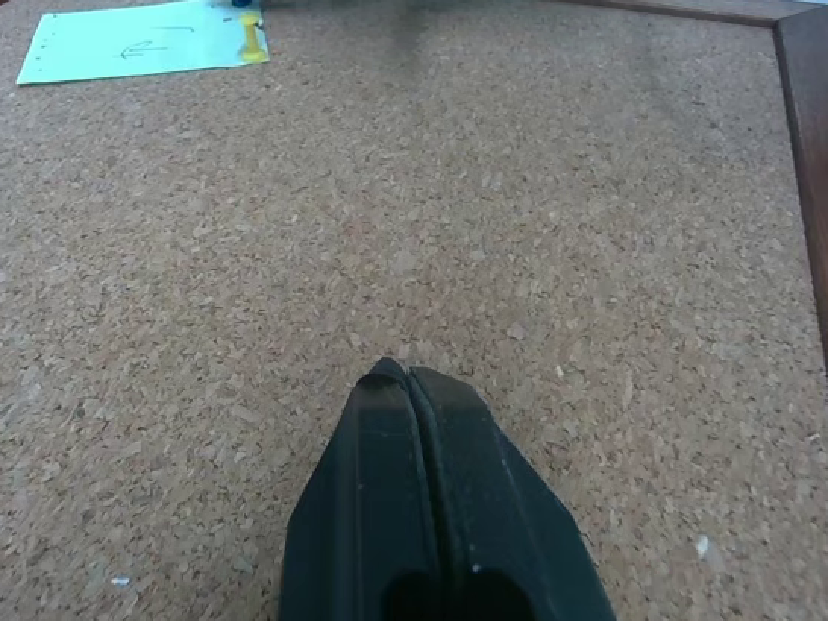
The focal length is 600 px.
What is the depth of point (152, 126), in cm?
16.3
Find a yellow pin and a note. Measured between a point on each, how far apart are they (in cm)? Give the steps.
Yellow pin: at (254, 53), depth: about 18.8 cm
Note: at (199, 34), depth: about 19.8 cm
Offset across the image: about 2.3 cm
Depth offset = 19.8 - 18.8 = 1.0 cm
Distance = sqrt(offset across the image^2 + depth offset^2) = sqrt(2.3^2 + 1.0^2) = 2.5 cm
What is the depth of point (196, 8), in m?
0.210
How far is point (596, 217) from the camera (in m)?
0.137
